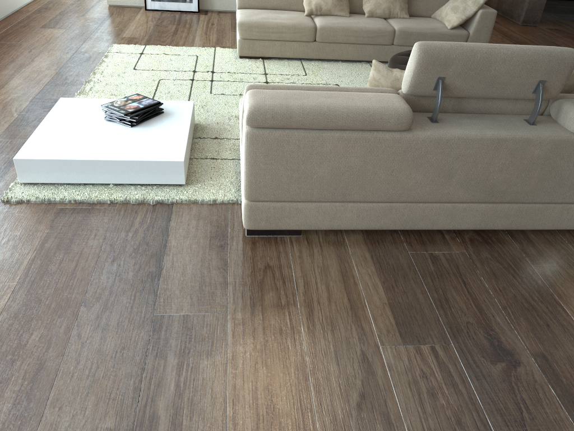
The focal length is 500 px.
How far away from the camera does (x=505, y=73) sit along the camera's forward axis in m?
2.32

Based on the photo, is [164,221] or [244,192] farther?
[164,221]

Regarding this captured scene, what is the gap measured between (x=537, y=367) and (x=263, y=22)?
155 inches

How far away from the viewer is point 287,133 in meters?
2.21

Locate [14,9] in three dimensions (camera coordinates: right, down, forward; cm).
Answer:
(-329, -249, 601)

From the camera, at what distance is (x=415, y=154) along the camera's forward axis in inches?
91.5

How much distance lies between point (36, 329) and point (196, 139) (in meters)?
1.74

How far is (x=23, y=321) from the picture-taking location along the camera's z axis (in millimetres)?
1960

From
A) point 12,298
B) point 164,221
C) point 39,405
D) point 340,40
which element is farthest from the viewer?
point 340,40

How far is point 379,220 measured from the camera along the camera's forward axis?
252cm

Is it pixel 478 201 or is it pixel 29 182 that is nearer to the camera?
pixel 478 201

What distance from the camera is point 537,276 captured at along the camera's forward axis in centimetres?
240

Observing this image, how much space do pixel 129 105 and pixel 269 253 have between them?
4.86 ft

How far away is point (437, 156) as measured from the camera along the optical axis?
7.68 ft

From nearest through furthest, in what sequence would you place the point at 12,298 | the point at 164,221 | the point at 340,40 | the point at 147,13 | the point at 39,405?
the point at 39,405 → the point at 12,298 → the point at 164,221 → the point at 340,40 → the point at 147,13

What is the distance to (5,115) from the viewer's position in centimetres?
353

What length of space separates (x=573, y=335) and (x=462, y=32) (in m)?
3.78

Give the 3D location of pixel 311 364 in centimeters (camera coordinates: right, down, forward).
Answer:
(9, 56, 187)

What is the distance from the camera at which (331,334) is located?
2.01 meters

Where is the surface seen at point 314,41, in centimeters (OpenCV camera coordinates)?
(27, -173, 494)

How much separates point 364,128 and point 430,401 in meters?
1.16

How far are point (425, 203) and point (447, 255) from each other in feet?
0.93

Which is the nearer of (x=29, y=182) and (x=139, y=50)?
(x=29, y=182)
